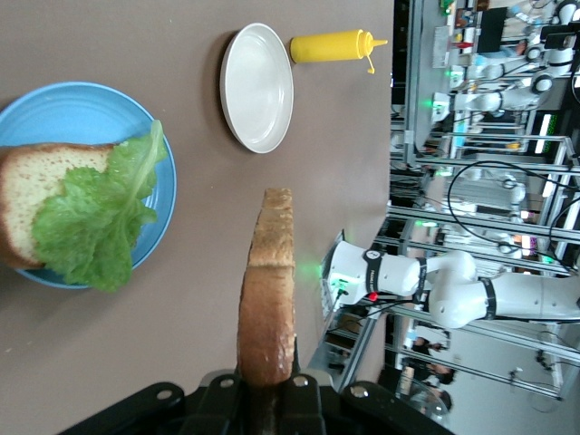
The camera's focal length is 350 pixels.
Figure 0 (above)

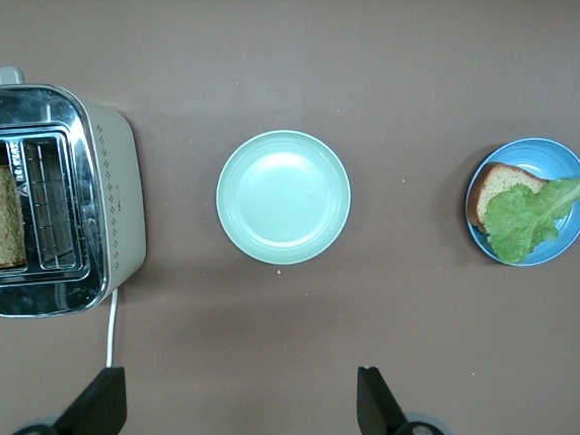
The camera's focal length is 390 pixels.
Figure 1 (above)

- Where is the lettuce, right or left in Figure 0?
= left
